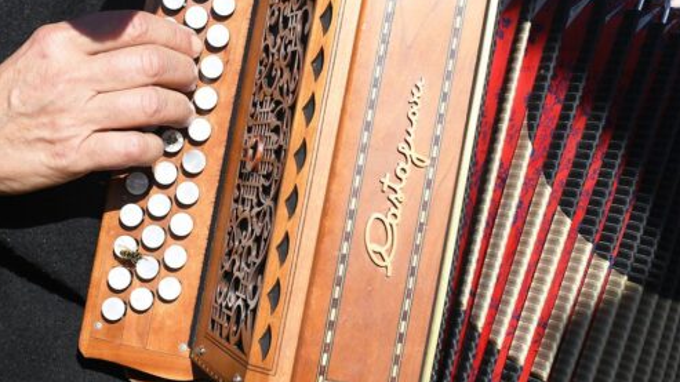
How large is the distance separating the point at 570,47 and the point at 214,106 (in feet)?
1.57

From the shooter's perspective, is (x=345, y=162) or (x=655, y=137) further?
(x=655, y=137)

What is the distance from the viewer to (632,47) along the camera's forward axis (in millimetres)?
1464

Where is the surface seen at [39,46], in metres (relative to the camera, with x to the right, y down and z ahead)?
(-0.35, -0.17, 1.24)

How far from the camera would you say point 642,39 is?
4.82 feet

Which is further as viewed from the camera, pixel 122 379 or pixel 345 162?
pixel 122 379

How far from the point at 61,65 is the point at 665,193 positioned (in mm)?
851

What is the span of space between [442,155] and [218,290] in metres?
0.33

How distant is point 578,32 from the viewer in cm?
140

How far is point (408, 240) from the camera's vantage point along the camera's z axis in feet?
4.05

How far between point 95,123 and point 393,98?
349 mm

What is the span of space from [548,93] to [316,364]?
0.48 metres

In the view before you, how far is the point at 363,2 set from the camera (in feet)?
3.92

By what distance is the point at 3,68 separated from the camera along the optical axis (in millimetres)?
1256

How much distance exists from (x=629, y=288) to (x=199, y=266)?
0.61 metres

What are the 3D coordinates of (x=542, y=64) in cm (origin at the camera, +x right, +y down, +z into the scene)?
(27, -17, 137)

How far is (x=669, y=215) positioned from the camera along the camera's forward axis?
4.98 ft

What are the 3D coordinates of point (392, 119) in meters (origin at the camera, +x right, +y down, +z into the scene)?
(0.06, -0.08, 1.21)

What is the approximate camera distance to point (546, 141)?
1.40 meters

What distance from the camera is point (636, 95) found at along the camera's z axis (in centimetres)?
147
